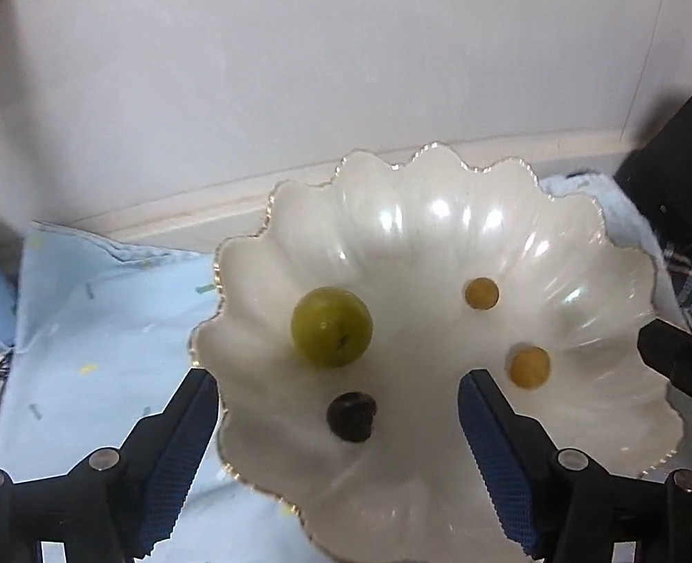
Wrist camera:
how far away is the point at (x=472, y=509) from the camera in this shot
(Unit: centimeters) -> Its depth is about 19.3 centimeters.
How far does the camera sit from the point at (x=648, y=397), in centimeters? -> I'd estimate 19.3 centimeters.
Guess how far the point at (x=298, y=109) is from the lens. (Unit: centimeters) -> Maybe 27.3 centimeters.
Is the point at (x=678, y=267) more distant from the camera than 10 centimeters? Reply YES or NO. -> YES.
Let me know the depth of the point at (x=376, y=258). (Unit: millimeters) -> About 307 millimeters.
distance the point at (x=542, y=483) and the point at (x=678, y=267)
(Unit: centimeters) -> It's about 35.3 centimeters.
